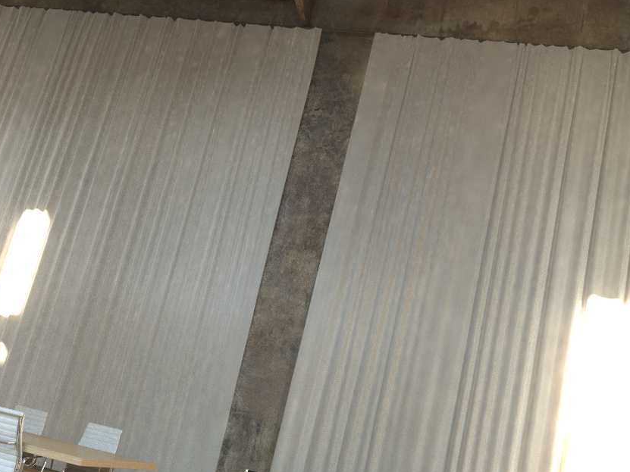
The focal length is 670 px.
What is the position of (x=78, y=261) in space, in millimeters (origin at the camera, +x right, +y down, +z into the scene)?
(-4209, 446, 11803)

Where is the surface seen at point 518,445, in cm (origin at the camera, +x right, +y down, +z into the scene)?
(298, 306, 952)

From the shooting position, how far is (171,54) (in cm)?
1301

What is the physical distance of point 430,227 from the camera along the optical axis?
1088cm

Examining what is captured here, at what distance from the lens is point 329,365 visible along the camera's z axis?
34.1 feet

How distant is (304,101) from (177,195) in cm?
280

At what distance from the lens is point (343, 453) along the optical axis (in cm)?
982

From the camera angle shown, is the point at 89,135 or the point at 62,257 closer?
the point at 62,257

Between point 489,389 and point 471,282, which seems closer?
point 489,389

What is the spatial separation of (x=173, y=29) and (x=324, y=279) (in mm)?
5917

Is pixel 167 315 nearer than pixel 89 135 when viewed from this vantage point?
Yes

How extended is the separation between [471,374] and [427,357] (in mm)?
691

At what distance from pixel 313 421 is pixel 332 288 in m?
2.15

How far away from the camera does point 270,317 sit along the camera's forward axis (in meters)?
11.0

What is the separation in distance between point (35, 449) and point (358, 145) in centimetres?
764

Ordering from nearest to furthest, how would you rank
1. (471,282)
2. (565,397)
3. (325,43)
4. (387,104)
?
(565,397) → (471,282) → (387,104) → (325,43)

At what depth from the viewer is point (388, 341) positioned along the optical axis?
10345 mm

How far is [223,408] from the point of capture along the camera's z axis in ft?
34.2

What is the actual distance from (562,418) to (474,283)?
2376 mm

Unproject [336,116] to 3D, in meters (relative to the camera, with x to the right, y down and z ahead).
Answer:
(0.39, -2.10, 12.10)

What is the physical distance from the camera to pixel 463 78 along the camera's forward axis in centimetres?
1173

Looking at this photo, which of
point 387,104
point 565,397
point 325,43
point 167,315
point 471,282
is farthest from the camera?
point 325,43

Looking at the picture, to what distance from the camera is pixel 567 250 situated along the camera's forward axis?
10362mm
